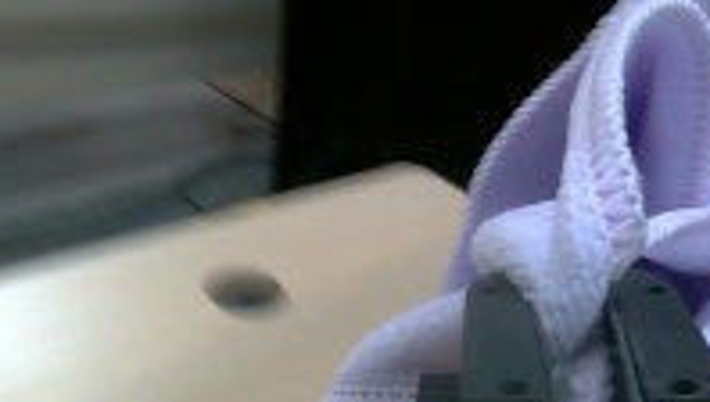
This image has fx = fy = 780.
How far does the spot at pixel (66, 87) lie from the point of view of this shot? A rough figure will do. around 165 centimeters
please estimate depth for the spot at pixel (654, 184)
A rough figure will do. around 15 centimeters
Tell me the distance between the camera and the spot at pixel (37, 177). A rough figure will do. around 184 centimeters
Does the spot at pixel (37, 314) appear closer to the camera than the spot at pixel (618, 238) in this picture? no
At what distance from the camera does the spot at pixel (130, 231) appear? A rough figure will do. around 173 centimeters
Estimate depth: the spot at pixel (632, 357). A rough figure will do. around 8 centimeters
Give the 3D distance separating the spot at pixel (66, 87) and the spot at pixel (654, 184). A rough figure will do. around 163 centimeters
